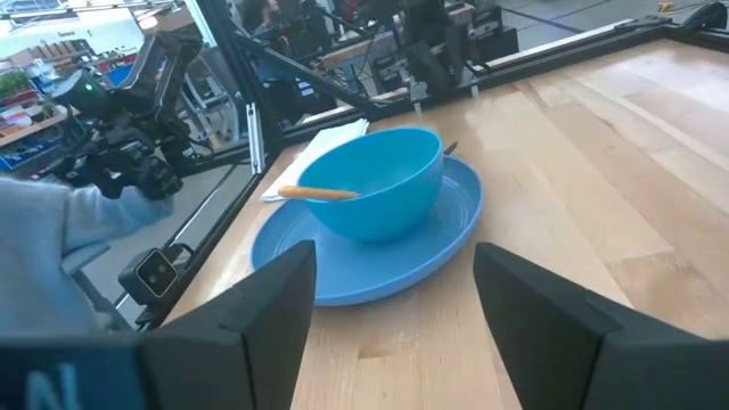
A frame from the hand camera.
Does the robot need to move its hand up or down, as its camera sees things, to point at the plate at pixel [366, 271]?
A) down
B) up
A)
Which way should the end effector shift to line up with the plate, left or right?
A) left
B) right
A)
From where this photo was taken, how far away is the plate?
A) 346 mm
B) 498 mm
A)
